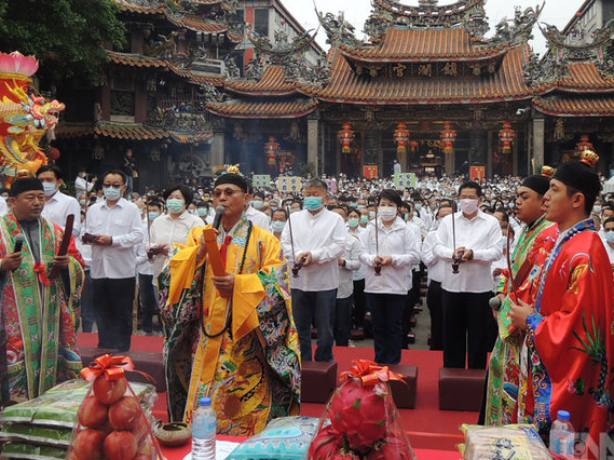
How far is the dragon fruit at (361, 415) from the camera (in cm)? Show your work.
Opposite edges: (358, 378), (358, 449)
Real span ≈ 18.1 cm
Apparent span = 449 − 378 = 71 px
Focal length ≈ 550 px
Distance = focal length × real span ÷ apparent span = 550 × 18.1 ÷ 71 = 140.2 cm
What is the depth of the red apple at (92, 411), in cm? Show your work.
Opposite edges: (92, 395), (92, 428)
Real span ≈ 8.6 cm
Apparent span = 428 − 395 = 33 px
Distance = focal length × real span ÷ apparent span = 550 × 8.6 ÷ 33 = 143.3 cm
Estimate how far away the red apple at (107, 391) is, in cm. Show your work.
Opposite edges: (92, 389), (126, 389)
Real span ≈ 8.8 cm
Apparent span = 126 − 92 = 34 px
Distance = focal length × real span ÷ apparent span = 550 × 8.8 ÷ 34 = 142.4 cm
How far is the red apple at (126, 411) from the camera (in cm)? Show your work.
Opposite edges: (125, 396), (125, 430)
Real span ≈ 9.1 cm
Apparent span = 430 − 396 = 34 px
Distance = focal length × real span ÷ apparent span = 550 × 9.1 ÷ 34 = 147.2 cm
